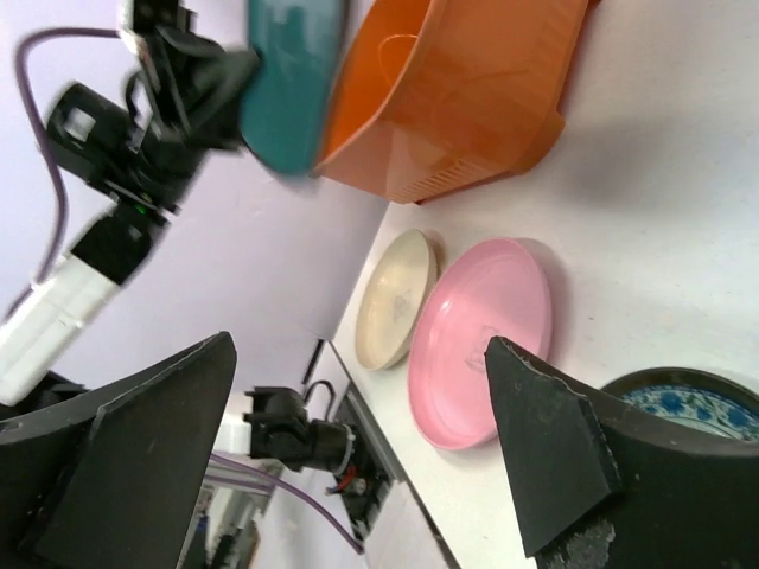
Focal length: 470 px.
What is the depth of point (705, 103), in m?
0.310
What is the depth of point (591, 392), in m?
0.096
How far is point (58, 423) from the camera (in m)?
0.074
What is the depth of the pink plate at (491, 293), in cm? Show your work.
True span: about 19.4 cm
Edge pixels: (420, 430), (531, 257)
Span in the image = sqrt((531 - 420)^2 + (430 - 257)^2) = 206 px
Distance = focal length * true span / span in the image = 470 * 19.4 / 206 = 44.3 cm
